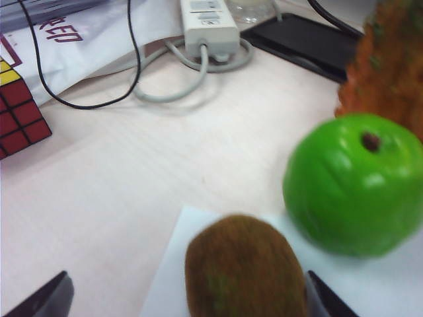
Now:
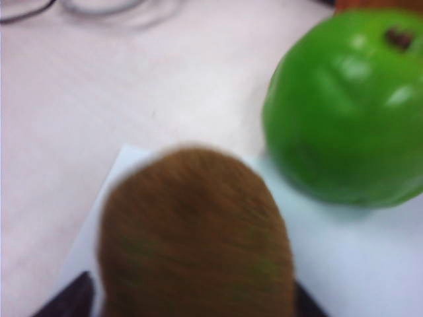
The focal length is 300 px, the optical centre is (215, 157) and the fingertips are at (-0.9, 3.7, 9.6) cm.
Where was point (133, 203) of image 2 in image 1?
[207, 254]
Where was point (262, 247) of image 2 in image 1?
[290, 282]
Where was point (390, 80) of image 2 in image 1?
[365, 170]
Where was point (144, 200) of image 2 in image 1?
[214, 252]
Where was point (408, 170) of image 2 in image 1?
[382, 231]
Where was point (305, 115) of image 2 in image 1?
[310, 192]
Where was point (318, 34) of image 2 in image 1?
[318, 135]
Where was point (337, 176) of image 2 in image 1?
[334, 235]
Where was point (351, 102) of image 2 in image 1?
[339, 185]
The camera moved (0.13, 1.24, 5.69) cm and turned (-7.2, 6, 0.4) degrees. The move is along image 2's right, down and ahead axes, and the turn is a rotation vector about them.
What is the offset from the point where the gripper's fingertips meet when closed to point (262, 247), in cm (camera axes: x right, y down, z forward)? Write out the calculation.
In image 1: (290, 282)
Lens distortion: small
With the camera's turn undone = (290, 282) rotated by (7.2, -6, -0.4) degrees = (256, 237)
Parallax in y = 237 - 247 = -10 px
Pixels from centre = 237 - 157 = 80 px
Depth = (focal length × move down - pixels from centre × move ahead) / parallax = (300 × 1.24 - 80 × 5.69) / (-10) = (372 - 455.2) / (-10) = -83.2 / (-10) = 8.3 cm
Right of the camera = (x - centre x) × depth / focal length = (262 - 215) × 8.3 / 300 = 1.3 cm
Down from the camera = (y - centre y) × depth / focal length = (247 - 157) × 8.3 / 300 = 2.5 cm
From the fingertips = (right, down, depth) - fingertips = (1.3, 2.5, 8.3) - (-0.9, 3.7, 9.6) = (2.2, -1.2, -1.3) cm
Between the fingers? maybe
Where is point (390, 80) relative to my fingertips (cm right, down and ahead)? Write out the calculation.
In image 1: (365, 170)
Lens distortion: small
With the camera's turn undone = (365, 170) rotated by (7.2, -6, -0.4) degrees = (328, 132)
Parallax in x = 328 - 390 = -62 px
Pixels from centre = 328 - 215 = 113 px
Depth = (focal length × move right - pixels from centre × move ahead) / parallax = (300 × 0.13 - 113 × 5.69) / (-62) = (39 - 642.97) / (-62) = -603.97 / (-62) = 9.7 cm
Right of the camera = (x - centre x) × depth / focal length = (390 - 215) × 9.7 / 300 = 5.7 cm
Down from the camera = (y - centre y) × depth / focal length = (80 - 157) × 9.7 / 300 = -2.5 cm
From the fingertips = (right, down, depth) - fingertips = (5.7, -2.5, 9.7) - (-0.9, 3.7, 9.6) = (6.6, -6.2, 0.1) cm
Between the fingers? no
